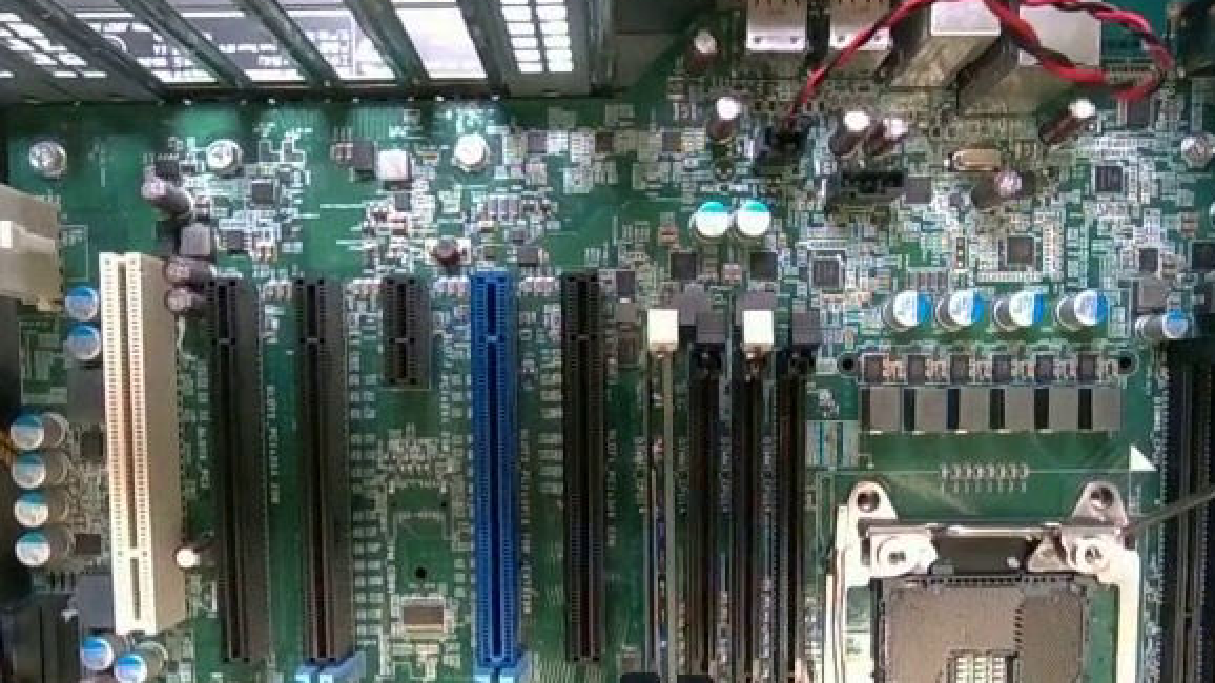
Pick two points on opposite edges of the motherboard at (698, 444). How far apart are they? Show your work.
True size ≈ 27.2 cm
Edge pixels: (20, 480), (1168, 420)
Apparent size = √((1168 - 20)² + (480 - 420)²) = 1150 px
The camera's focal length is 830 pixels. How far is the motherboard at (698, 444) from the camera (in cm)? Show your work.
Distance from the camera = focal length · true size / apparent size = 830 · 27.2 / 1150 = 19.6 cm
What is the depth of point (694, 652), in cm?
19.9
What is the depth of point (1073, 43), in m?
0.164
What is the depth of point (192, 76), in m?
0.183
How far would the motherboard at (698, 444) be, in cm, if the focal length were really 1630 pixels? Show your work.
Distance from the camera = focal length · true size / apparent size = 1630 · 27.2 / 1150 = 38.6 cm
